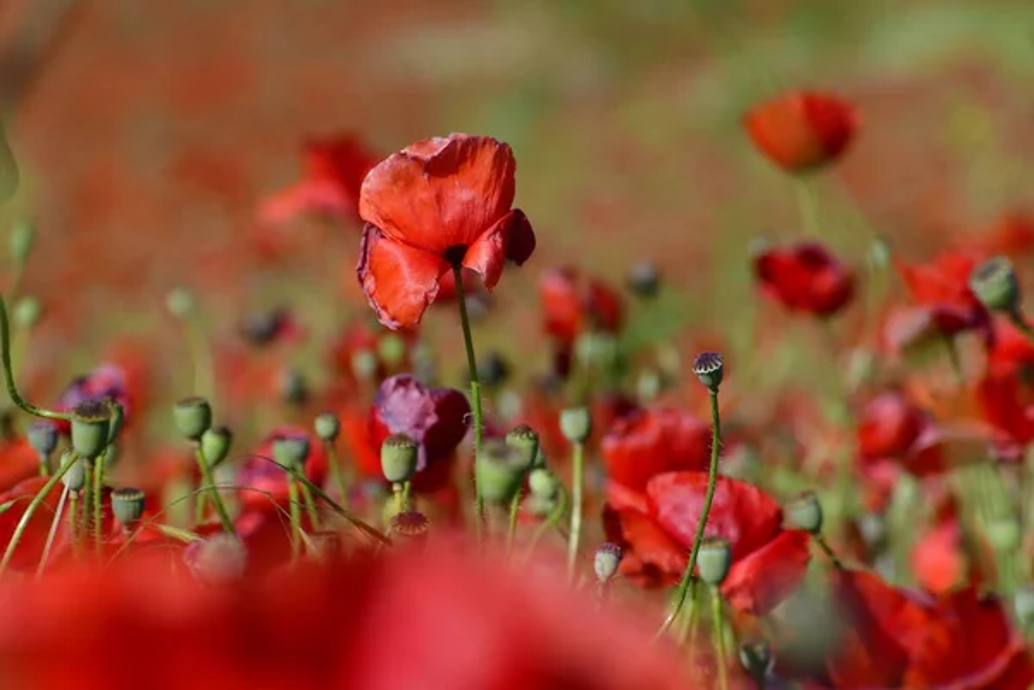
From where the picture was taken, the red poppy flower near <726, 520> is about 29.1 inches away.
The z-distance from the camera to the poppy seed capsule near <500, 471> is 23.8 inches.
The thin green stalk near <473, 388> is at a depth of 27.7 inches.
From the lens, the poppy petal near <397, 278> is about 28.2 inches away.
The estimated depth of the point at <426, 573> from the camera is 17.3 inches.
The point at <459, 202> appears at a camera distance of 27.6 inches.
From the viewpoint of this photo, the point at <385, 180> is 27.4 inches away.
